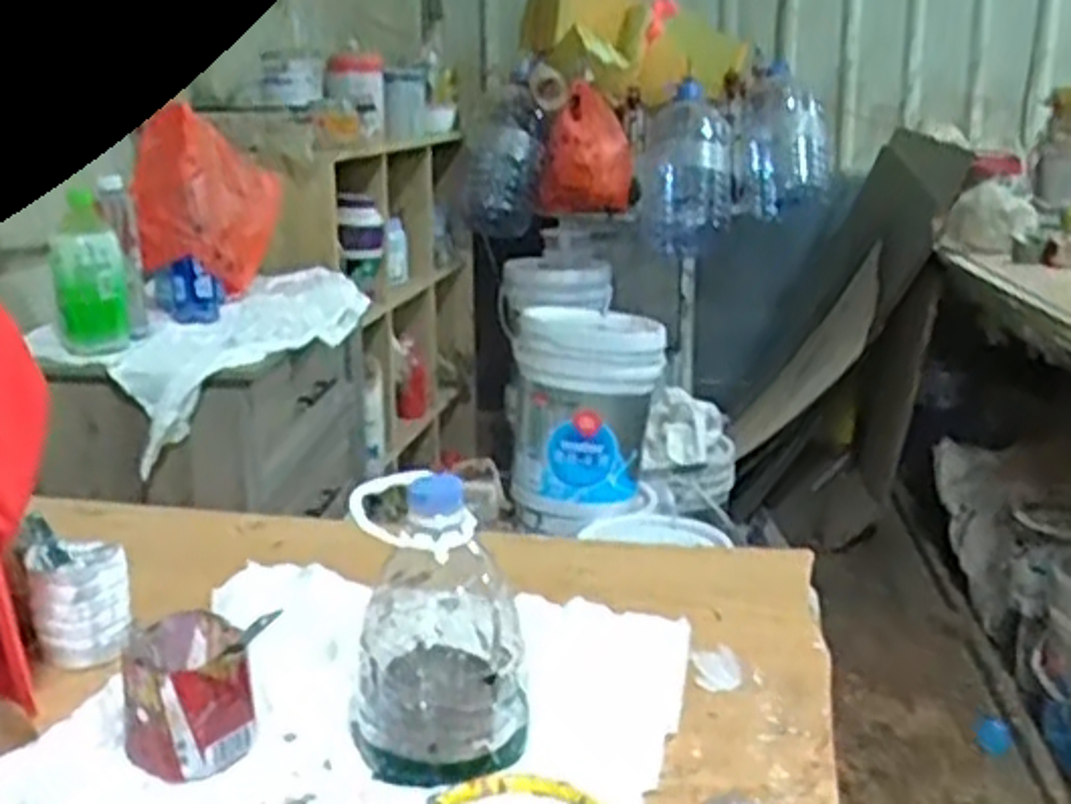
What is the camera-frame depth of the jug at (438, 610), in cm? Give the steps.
Edges: (438, 472), (439, 785)
True size across the view ≈ 18.0 cm
Apparent size = √((439 − 438)² + (785 − 472)²) = 313 px
Focal length ≈ 1130 px
Depth = focal length × true size / apparent size = 1130 × 18.0 / 313 = 65.0 cm
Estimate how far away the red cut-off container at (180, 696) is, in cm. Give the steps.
Edges: (191, 609), (190, 781)
True size across the view ≈ 10.1 cm
Apparent size = √((191 − 190)² + (781 − 609)²) = 172 px
Depth = focal length × true size / apparent size = 1130 × 10.1 / 172 = 66.4 cm
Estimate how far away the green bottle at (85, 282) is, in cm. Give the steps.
Edges: (77, 188), (99, 354)
True size across the view ≈ 23.0 cm
Apparent size = √((99 − 77)² + (354 − 188)²) = 167 px
Depth = focal length × true size / apparent size = 1130 × 23.0 / 167 = 155.6 cm
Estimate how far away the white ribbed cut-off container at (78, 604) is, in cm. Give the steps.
Edges: (76, 540), (76, 670)
True size across the view ≈ 9.1 cm
Apparent size = 670 − 540 = 130 px
Depth = focal length × true size / apparent size = 1130 × 9.1 / 130 = 79.1 cm
